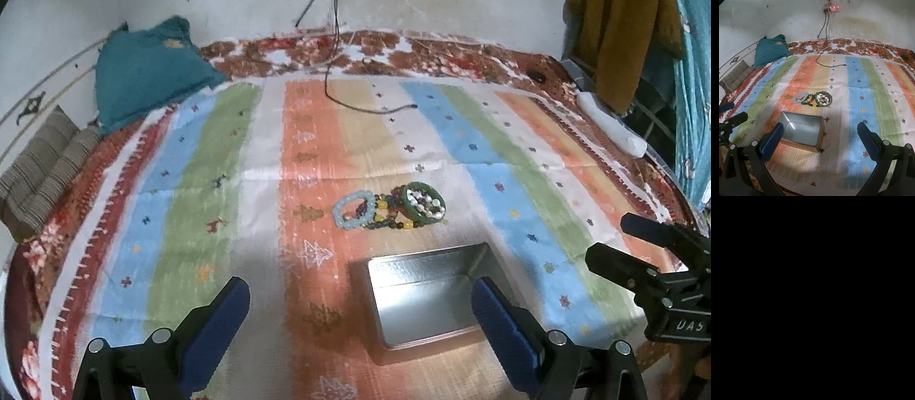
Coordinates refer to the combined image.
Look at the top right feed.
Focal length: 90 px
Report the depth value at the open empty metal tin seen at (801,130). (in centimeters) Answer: 29.6 centimeters
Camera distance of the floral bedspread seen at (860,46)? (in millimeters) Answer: 741 millimeters
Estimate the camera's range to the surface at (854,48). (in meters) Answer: 0.747 meters
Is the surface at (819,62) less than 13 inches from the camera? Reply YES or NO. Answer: NO
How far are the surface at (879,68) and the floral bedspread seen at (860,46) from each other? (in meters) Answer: 0.370 meters
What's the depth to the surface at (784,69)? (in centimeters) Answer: 62.8 centimeters
